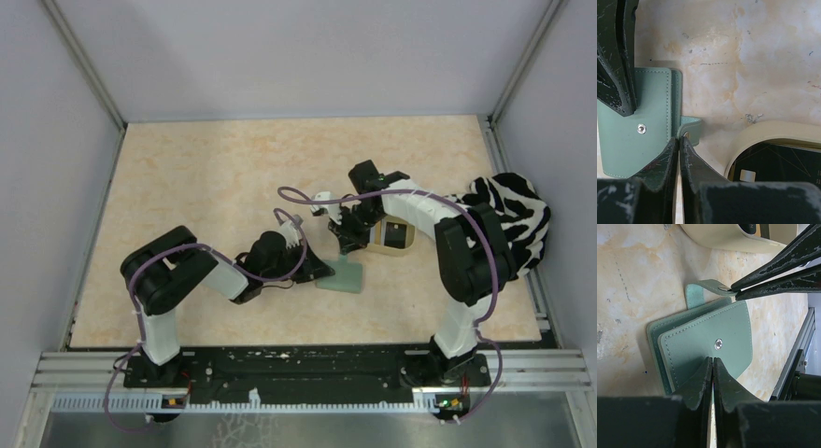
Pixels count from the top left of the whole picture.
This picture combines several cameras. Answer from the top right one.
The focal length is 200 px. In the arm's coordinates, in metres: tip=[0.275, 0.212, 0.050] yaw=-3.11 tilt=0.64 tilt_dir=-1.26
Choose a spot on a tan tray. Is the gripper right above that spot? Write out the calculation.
Tan tray: pixel (809, 128)
Going straight down, the gripper lands at: (688, 126)
Error right in the image ~ 0.090 m
Error up in the image ~ 0.013 m
Image right, in the arm's axes = (cos(yaw), sin(yaw)) = (cos(-3.11), sin(-3.11)) = (-1.000, -0.032)
Image up, in the arm's axes = (-sin(yaw), cos(yaw)) = (0.032, -1.000)
Move = error right * image right + error up * image up = 0.090 * (-1.000, -0.032) + 0.013 * (0.032, -1.000) = (-0.090, -0.016) m
Target = tip + move = (0.275, 0.212) + (-0.090, -0.016) = (0.185, 0.196) m
Length of the move = sqrt((-0.090)**2 + (-0.016)**2) = 0.091 m
Lined up (within 0.02 m)? 0.091 >= 0.02, so no
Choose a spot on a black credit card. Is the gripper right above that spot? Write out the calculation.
Black credit card: pixel (804, 170)
Going straight down, the gripper lands at: (688, 126)
Error right in the image ~ 0.091 m
Error up in the image ~ -0.018 m
Image right, in the arm's axes = (cos(yaw), sin(yaw)) = (cos(-3.11), sin(-3.11)) = (-1.000, -0.032)
Image up, in the arm's axes = (-sin(yaw), cos(yaw)) = (0.032, -1.000)
Move = error right * image right + error up * image up = 0.091 * (-1.000, -0.032) + (-0.018) * (0.032, -1.000) = (-0.092, 0.015) m
Target = tip + move = (0.275, 0.212) + (-0.092, 0.015) = (0.183, 0.227) m
Length of the move = sqrt((-0.092)**2 + 0.015**2) = 0.093 m
Lined up (within 0.02 m)? 0.093 >= 0.02, so no
